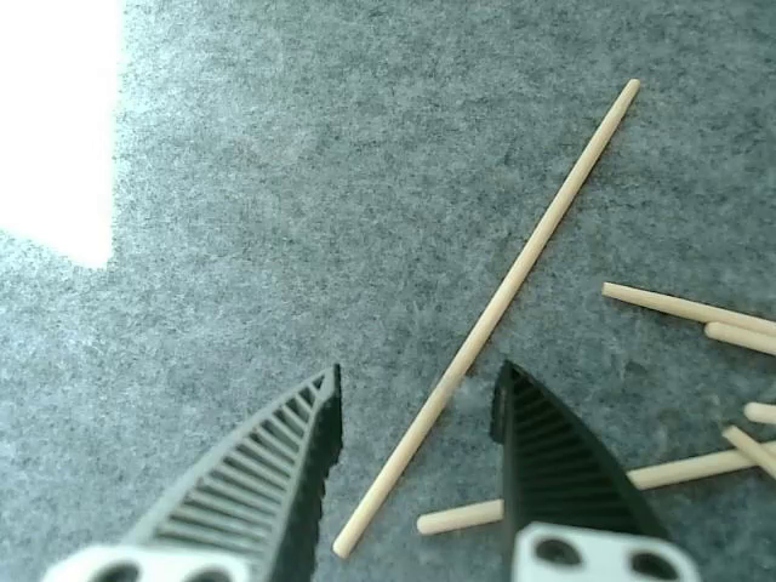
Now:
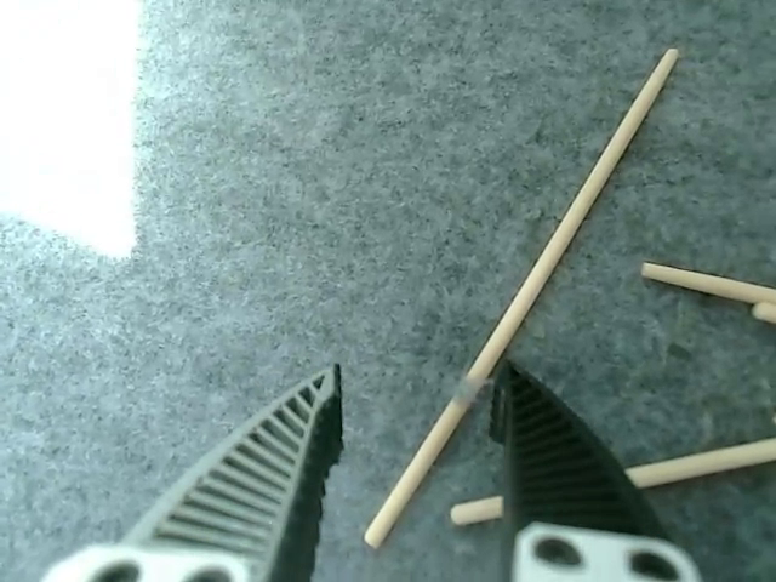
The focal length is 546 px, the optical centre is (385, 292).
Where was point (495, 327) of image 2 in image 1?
[463, 343]
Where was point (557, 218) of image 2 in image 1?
[523, 238]
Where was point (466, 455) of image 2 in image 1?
[433, 466]
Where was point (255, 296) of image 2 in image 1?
[229, 309]
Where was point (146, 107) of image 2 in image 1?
[124, 120]
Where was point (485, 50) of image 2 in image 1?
[458, 74]
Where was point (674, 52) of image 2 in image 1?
[636, 82]
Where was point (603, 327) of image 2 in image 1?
[565, 344]
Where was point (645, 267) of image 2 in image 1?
[606, 286]
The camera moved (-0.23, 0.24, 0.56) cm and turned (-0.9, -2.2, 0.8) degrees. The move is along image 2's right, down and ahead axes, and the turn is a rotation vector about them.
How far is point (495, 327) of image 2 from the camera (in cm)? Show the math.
Match in image 1: (463, 343)
Lens distortion: small
With the camera's turn undone = (463, 343) rotated by (0.9, 2.2, -0.8) degrees = (485, 333)
Disparity in x = 485 − 495 = -10 px
Pixels from centre = 485 − 385 = 100 px
Depth = (focal length × move right − pixels from centre × move ahead) ÷ disparity = (546 × (-0.23) − 100 × 0.56) ÷ (-10) = (-125.58 − 56) ÷ (-10) = -181.58 ÷ (-10) = 18.2 cm
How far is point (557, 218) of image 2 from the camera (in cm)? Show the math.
Match in image 1: (523, 238)
Lens distortion: small
With the camera's turn undone = (523, 238) rotated by (0.9, 2.2, -0.8) degrees = (545, 227)
Disparity in x = 545 − 557 = -12 px
Pixels from centre = 545 − 385 = 160 px
Depth = (focal length × move right − pixels from centre × move ahead) ÷ disparity = (546 × (-0.23) − 160 × 0.56) ÷ (-12) = (-125.58 − 89.6) ÷ (-12) = -215.18 ÷ (-12) = 17.9 cm
